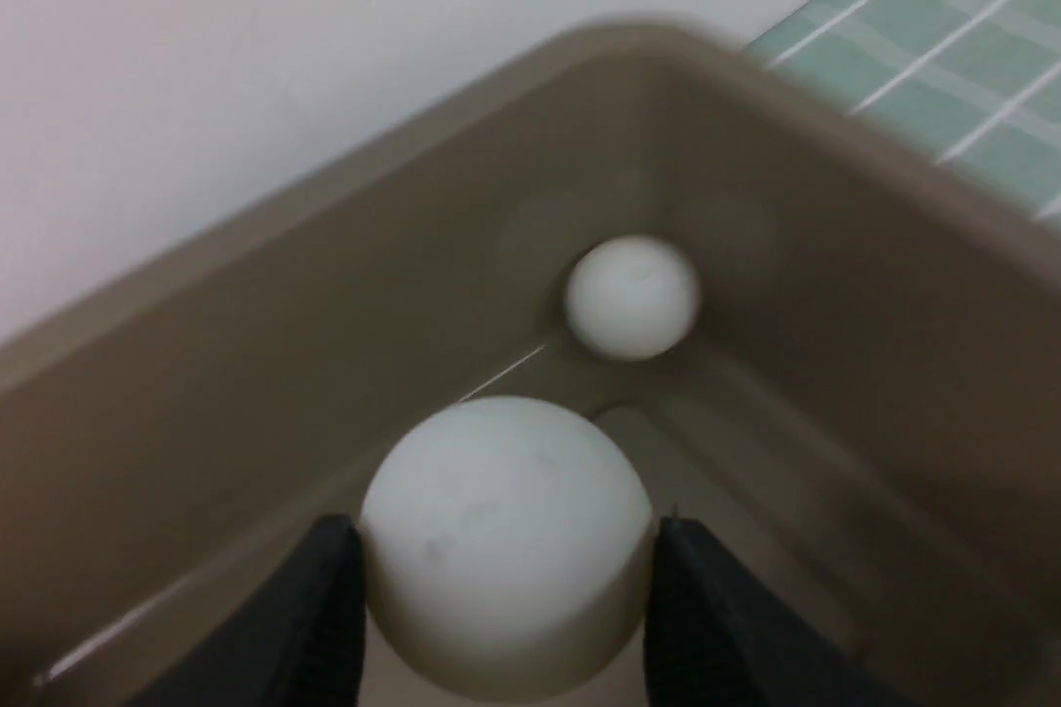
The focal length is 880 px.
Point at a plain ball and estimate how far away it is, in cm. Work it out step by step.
Location: (505, 521)
Opposite edges: (364, 542), (648, 555)
Apparent span = √((648 − 364)² + (555 − 542)²) = 284 px
Real span ≈ 3.6 cm
Depth = focal length × real span / apparent span = 880 × 3.6 / 284 = 11.2 cm
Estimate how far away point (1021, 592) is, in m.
0.234
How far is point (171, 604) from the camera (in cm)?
27.7
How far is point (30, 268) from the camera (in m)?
0.249
